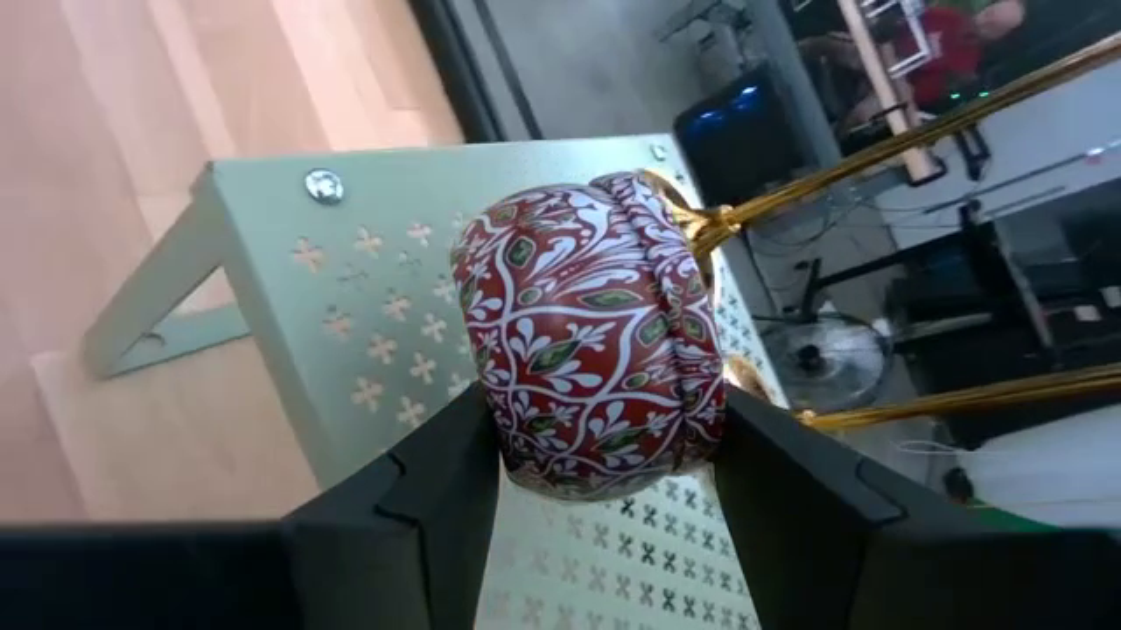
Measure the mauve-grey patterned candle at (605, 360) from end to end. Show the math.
Actual size ≈ 5.3 cm
Edges: (561, 184), (638, 491)
Size in pixels = √((638 − 561)² + (491 − 184)²) = 317 px
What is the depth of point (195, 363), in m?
0.22
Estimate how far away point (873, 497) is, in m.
0.06
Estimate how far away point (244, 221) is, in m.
0.11
